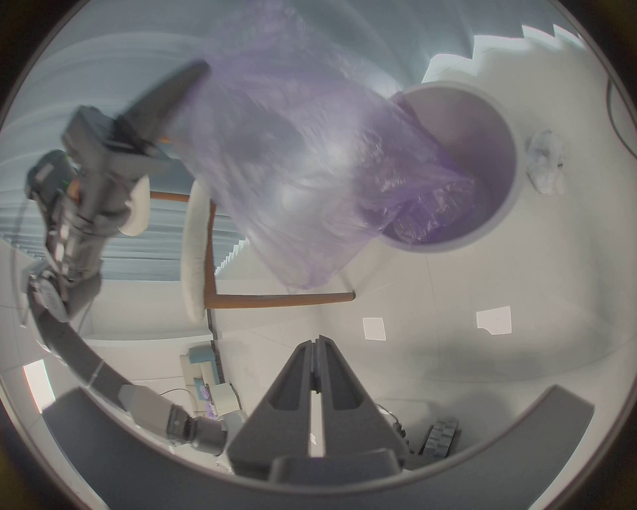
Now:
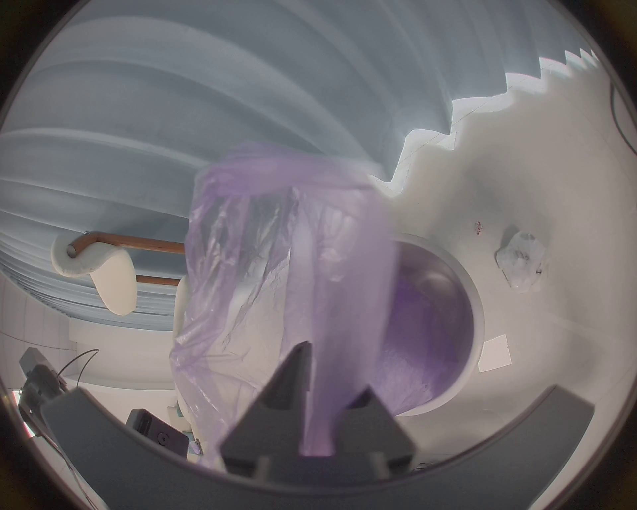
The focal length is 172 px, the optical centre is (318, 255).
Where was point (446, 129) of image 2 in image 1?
[468, 55]
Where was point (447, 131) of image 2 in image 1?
[469, 56]
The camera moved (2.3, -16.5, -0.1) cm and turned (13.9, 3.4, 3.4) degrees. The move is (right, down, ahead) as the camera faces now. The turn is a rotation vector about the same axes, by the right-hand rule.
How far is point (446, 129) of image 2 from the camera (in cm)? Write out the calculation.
Same point in image 1: (468, 55)
Lens distortion: too large to triangulate
Depth by eye ≈ 30.6 cm
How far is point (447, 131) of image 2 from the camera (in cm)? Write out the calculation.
Same point in image 1: (469, 56)
Lens distortion: too large to triangulate
Depth by eye ≈ 30.9 cm
